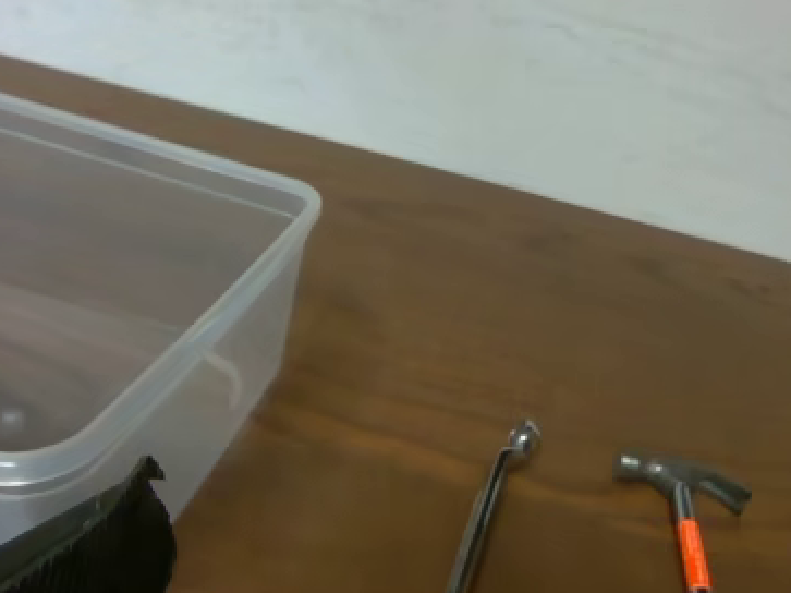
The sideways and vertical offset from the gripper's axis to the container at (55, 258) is 0.220 m to the left and 0.063 m down.
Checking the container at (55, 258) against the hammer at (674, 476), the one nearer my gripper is the hammer.
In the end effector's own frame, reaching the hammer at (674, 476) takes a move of 0.086 m to the right, 0.167 m down and 0.210 m forward.
